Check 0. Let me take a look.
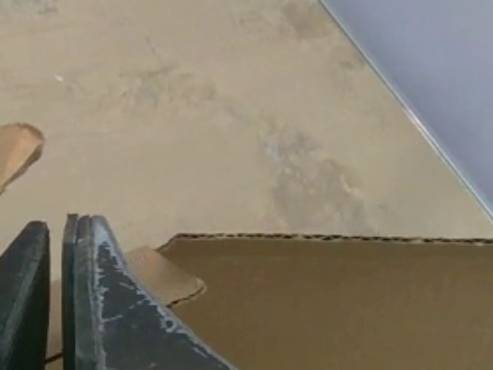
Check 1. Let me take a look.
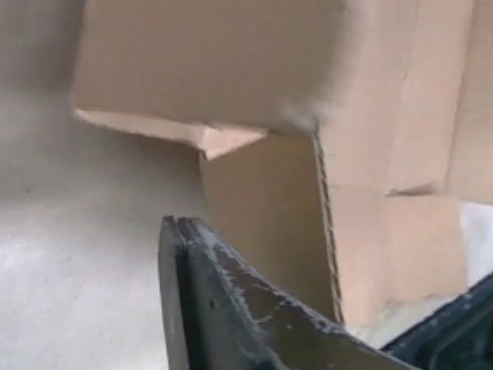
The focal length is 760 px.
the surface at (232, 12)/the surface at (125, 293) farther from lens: the surface at (125, 293)
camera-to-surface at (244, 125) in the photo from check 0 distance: 23 inches
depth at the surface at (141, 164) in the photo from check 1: 11 inches
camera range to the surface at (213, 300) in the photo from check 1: 4 inches
